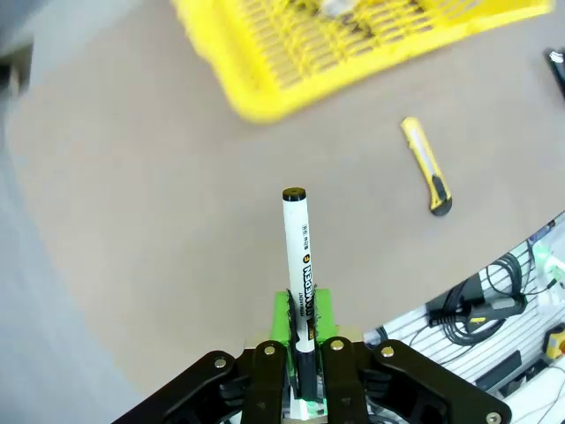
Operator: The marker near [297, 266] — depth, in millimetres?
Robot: Around 131 millimetres.
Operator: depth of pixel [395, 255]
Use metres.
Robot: That's 0.444 metres.
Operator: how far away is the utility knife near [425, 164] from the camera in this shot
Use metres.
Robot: The depth is 0.410 metres.
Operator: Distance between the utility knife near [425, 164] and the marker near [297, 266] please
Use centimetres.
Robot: Straight line: 35.2 centimetres.
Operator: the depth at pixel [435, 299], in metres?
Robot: The depth is 0.600 metres.
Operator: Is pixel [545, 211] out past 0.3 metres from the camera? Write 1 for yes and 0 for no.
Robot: 1
